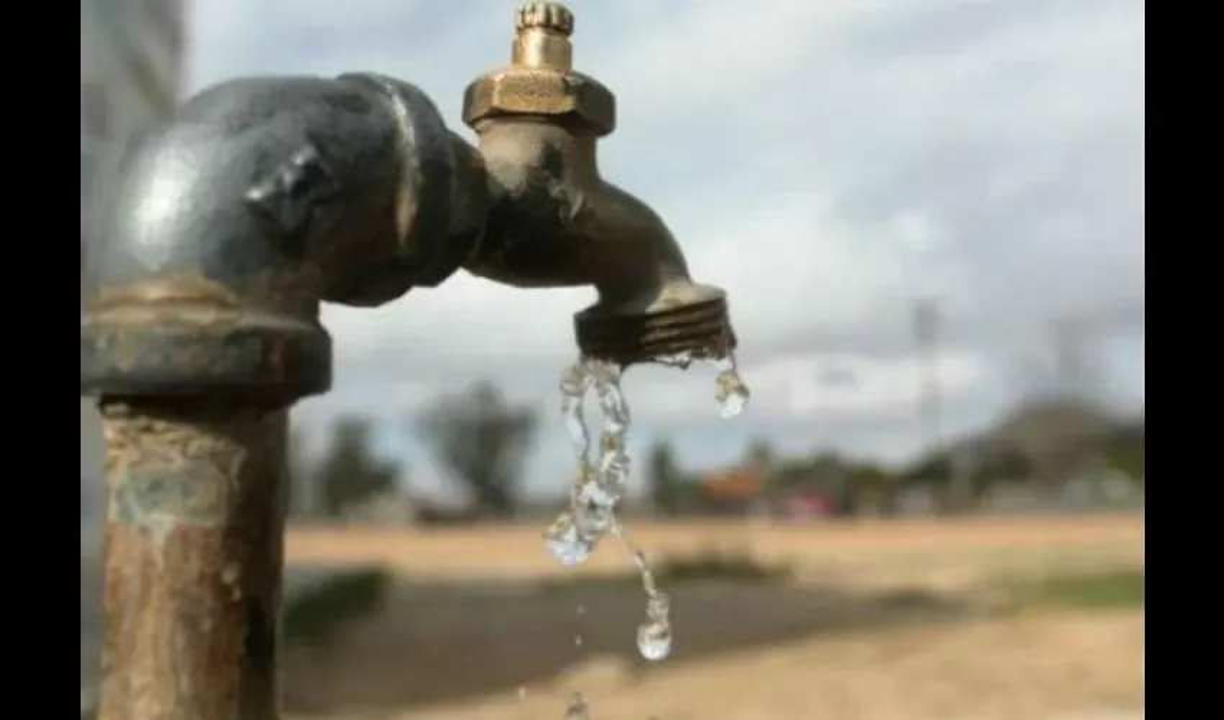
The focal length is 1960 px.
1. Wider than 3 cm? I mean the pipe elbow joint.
yes
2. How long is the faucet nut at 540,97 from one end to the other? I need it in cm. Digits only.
2.6
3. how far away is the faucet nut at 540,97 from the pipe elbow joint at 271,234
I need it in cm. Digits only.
6.4
